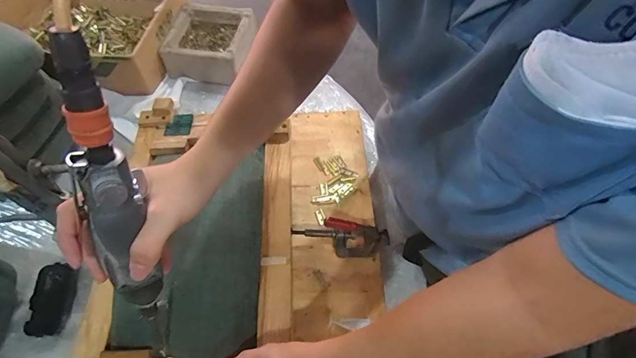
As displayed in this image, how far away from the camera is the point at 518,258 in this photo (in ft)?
0.890

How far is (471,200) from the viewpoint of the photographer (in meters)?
0.324

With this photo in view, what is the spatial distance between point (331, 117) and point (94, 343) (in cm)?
54.0

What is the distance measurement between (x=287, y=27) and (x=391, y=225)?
0.393m

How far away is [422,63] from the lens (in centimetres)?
29.8

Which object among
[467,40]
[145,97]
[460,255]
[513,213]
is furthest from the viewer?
[145,97]

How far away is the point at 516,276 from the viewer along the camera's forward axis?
264 mm

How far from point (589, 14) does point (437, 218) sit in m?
0.245

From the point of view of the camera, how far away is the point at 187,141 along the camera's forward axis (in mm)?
649

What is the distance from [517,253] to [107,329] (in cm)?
49.3

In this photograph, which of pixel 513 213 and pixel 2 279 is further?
pixel 2 279

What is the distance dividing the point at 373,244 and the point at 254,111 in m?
0.308

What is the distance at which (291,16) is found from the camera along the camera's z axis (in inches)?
15.45

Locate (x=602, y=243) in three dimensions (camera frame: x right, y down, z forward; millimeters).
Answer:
(153, 36, 210)

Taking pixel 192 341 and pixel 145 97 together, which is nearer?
pixel 192 341

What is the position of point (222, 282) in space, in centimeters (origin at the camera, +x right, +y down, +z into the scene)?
(-13.5, 14.5, 50.1)

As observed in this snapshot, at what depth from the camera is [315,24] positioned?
40.1 cm

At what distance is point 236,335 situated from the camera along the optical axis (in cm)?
46.9

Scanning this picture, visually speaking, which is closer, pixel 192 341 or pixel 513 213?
pixel 513 213

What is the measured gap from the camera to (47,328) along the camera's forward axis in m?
0.507

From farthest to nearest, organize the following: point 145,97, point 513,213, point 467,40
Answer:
point 145,97, point 513,213, point 467,40

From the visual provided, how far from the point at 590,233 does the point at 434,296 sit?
0.135 meters

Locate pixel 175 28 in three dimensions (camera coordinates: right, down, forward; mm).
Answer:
(-312, -324, 798)
